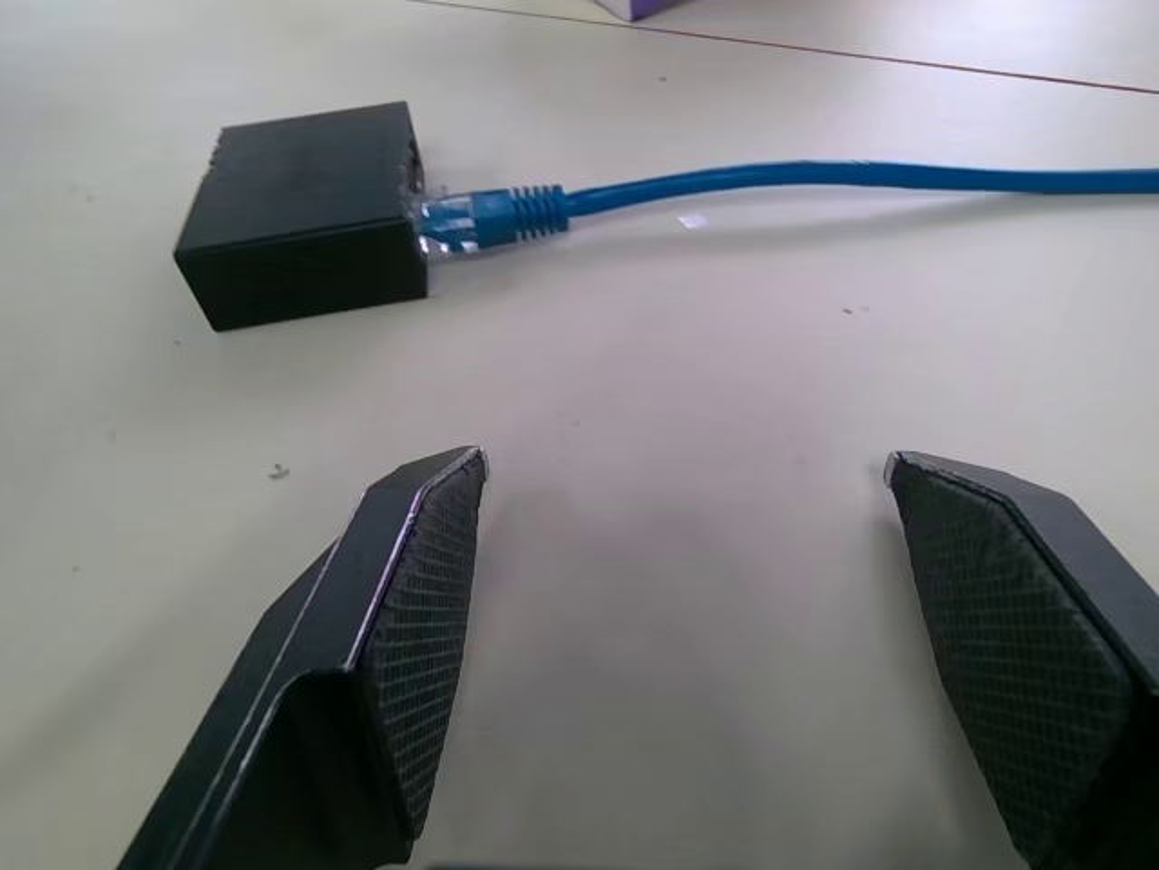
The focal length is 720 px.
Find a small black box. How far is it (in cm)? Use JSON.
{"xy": [296, 231], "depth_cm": 13.2}
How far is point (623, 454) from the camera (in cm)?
11.6
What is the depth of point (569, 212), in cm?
15.3
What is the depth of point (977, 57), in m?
0.205
